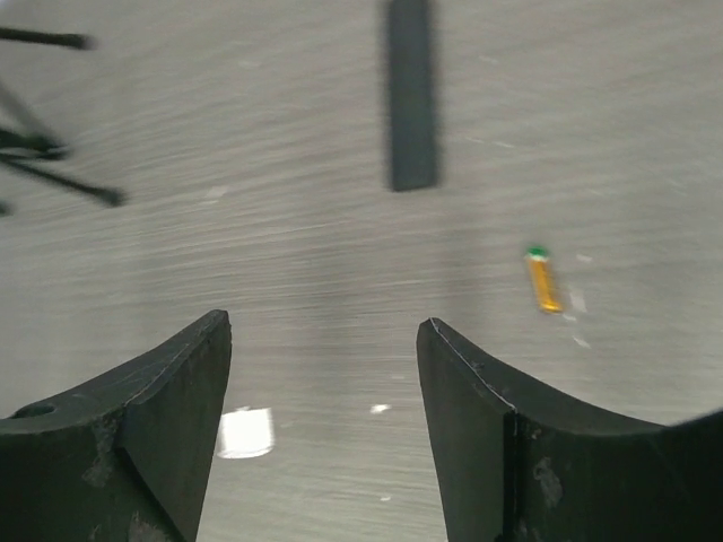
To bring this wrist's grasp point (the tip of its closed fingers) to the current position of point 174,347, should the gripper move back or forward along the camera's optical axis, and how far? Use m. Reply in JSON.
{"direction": "back", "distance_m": 0.039}

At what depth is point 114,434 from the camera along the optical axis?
68 mm

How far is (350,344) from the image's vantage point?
0.372 m

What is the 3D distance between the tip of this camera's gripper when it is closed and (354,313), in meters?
0.225

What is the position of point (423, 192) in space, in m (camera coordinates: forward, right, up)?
(0.359, 0.044, 0.057)

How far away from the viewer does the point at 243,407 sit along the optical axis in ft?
1.341

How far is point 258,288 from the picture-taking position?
41.4 centimetres

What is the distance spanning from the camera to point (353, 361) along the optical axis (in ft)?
1.215

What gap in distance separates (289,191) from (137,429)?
0.347 metres

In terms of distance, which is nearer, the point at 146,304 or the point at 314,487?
the point at 314,487

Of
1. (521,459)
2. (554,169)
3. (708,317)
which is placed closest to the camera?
(521,459)

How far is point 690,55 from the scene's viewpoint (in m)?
0.297

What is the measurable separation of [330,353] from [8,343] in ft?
1.468

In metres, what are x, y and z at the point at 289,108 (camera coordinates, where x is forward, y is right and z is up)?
(0.418, -0.062, 0.140)

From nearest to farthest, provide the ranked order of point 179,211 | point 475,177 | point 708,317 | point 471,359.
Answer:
point 471,359, point 708,317, point 475,177, point 179,211

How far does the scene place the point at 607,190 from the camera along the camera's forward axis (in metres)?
0.309

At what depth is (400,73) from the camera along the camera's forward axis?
1.218 ft

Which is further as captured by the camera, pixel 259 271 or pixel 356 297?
pixel 259 271

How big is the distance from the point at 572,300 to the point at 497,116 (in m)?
0.134

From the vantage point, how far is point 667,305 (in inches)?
11.41

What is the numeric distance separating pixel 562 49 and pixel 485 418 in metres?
0.316

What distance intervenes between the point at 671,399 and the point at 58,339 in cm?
56.9

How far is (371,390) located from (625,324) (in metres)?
0.172

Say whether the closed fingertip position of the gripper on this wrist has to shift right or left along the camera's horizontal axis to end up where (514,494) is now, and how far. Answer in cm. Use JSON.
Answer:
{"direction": "right", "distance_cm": 3.5}

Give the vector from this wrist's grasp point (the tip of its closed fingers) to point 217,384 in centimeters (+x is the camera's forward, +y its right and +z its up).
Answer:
(-1.8, -2.7, -1.4)

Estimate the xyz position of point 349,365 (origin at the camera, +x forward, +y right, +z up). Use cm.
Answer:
(37.1, -1.0, -7.2)

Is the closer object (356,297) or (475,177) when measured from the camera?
(475,177)
